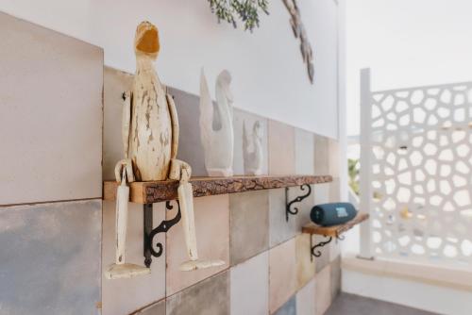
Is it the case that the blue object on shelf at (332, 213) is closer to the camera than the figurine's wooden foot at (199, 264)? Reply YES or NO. NO.
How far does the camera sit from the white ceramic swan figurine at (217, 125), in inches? 34.5 inches or so.
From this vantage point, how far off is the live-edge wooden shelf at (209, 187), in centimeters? The camera is 69.9 centimeters from the live-edge wooden shelf at (209, 187).
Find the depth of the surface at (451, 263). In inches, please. I'd say 75.1 inches.
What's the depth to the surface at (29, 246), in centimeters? About 58.2 centimeters.
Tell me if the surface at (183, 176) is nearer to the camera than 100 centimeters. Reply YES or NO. YES.
